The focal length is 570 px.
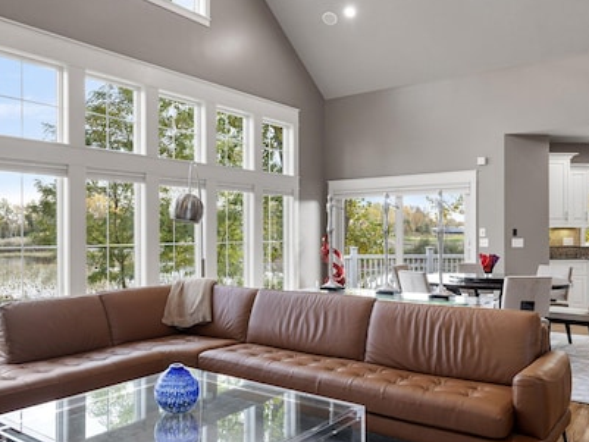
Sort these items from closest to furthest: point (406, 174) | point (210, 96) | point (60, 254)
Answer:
1. point (60, 254)
2. point (210, 96)
3. point (406, 174)

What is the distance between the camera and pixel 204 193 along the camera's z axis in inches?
283

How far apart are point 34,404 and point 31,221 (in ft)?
8.77

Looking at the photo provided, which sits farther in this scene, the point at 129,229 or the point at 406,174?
the point at 406,174

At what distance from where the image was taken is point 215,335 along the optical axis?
4525 millimetres

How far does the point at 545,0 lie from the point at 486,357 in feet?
17.0

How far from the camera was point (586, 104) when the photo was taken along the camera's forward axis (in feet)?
24.3

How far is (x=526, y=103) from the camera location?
775 centimetres

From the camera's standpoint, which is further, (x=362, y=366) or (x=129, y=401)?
(x=362, y=366)

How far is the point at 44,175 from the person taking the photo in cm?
532

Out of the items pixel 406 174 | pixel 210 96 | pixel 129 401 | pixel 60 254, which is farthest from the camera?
pixel 406 174

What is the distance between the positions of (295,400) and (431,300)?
2187 mm

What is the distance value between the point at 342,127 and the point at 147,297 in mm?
5573

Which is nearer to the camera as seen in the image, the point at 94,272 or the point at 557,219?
the point at 94,272

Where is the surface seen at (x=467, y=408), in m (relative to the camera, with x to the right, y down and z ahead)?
(0.82, 0.90, 2.80)

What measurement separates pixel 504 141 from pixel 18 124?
601cm

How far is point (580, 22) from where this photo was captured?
704 cm

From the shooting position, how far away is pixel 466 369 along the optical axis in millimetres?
3364

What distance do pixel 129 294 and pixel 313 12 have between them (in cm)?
527

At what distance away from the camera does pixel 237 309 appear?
4.50 metres

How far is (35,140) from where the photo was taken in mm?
5198

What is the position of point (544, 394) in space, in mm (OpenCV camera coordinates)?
(1148, 806, 2767)

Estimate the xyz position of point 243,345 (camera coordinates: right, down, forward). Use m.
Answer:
(-0.38, 0.92, 4.18)
